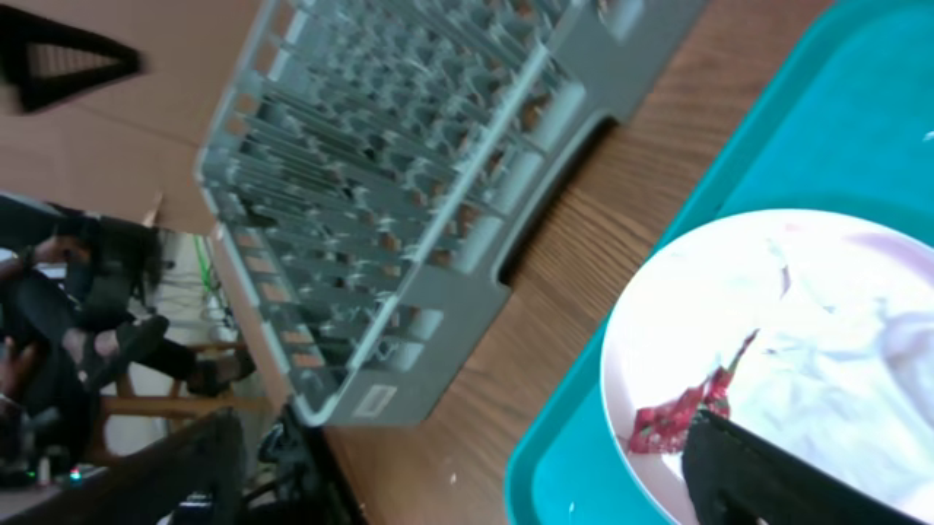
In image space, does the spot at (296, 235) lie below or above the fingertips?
In the image, the spot at (296, 235) is above the fingertips.
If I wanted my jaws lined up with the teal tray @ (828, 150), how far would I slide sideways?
Around 0.204 m to the right.
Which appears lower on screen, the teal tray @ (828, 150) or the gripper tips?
The gripper tips are lower in the 2D image.
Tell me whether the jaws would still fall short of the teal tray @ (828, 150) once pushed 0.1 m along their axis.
yes
